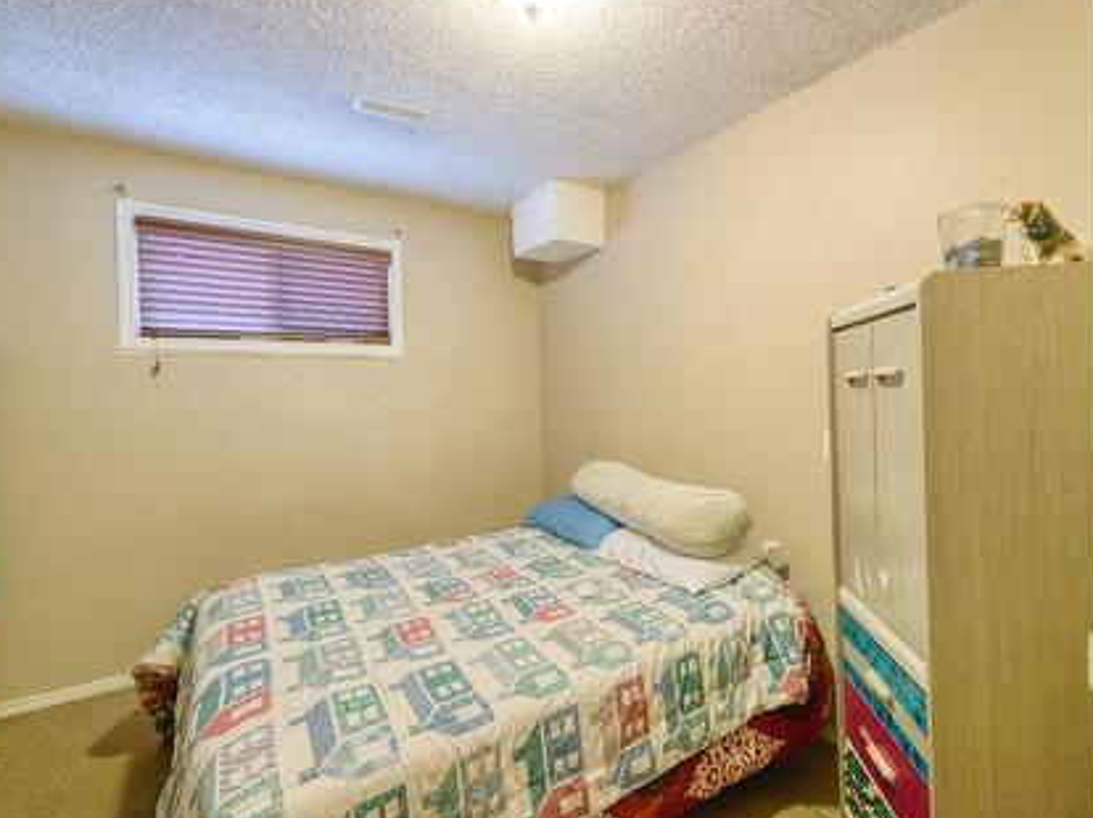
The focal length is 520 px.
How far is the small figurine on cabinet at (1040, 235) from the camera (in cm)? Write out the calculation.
Edges: (1023, 200), (1062, 263)
Physical size ≈ 15.4 cm
Apparent size = √((1062 − 1023)² + (263 − 200)²) = 74 px
Distance from the camera = focal length × physical size / apparent size = 520 × 15.4 / 74 = 108.2 cm
